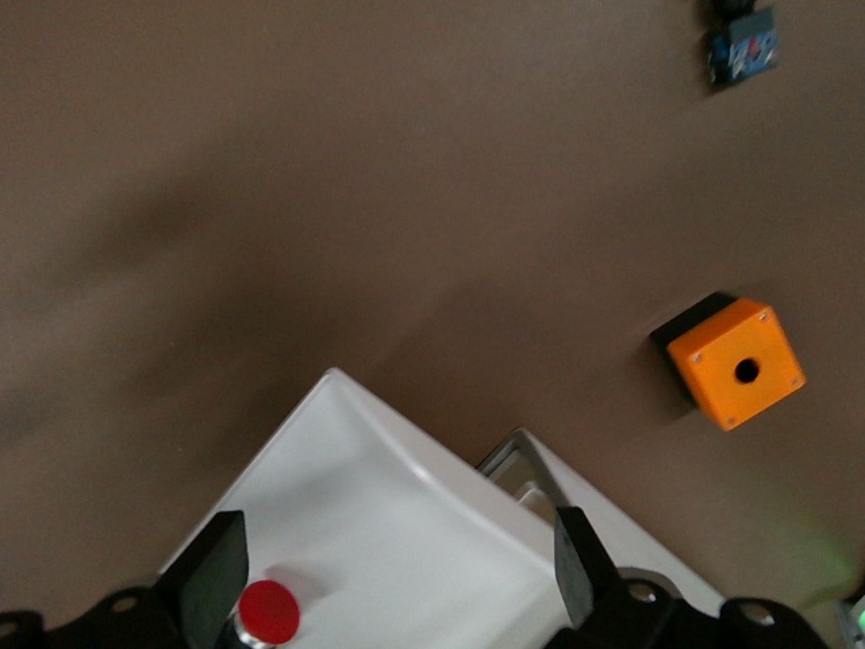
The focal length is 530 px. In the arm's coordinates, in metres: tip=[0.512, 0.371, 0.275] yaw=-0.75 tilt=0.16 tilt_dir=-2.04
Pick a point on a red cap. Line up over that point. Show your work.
Red cap: at (268, 613)
Spot straight below the gripper: (403, 310)
Error right in the image ≈ -0.085 m
Error up in the image ≈ -0.143 m
Image right, in the arm's axes = (cos(yaw), sin(yaw)) = (cos(-0.75), sin(-0.75)) = (0.732, -0.682)
Image up, in the arm's axes = (-sin(yaw), cos(yaw)) = (0.682, 0.732)
Move = error right × image right + error up × image up = -0.085 × (0.732, -0.682) + (-0.143) × (0.682, 0.732) = (-0.160, -0.047) m
Goal = tip + move = (0.512, 0.371) + (-0.160, -0.047) = (0.352, 0.324) m
Length of the move = √((-0.160)² + (-0.047)²) = 0.167 m
Lined up before moving (within 0.02 m)? 0.167 ≥ 0.02, so no
